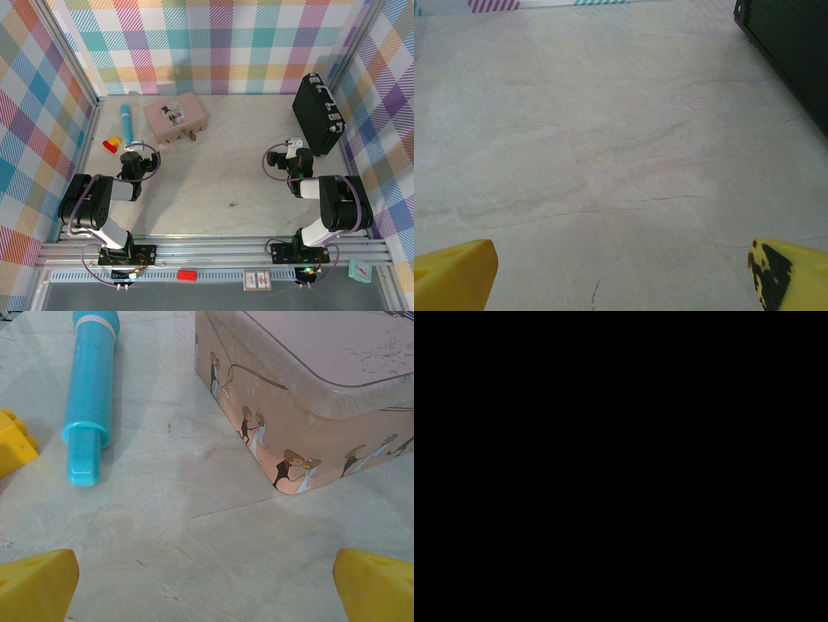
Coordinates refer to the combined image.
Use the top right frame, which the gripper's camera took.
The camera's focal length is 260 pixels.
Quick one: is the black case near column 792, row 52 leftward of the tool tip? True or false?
false
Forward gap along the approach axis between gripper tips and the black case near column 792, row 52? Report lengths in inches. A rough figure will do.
6 in
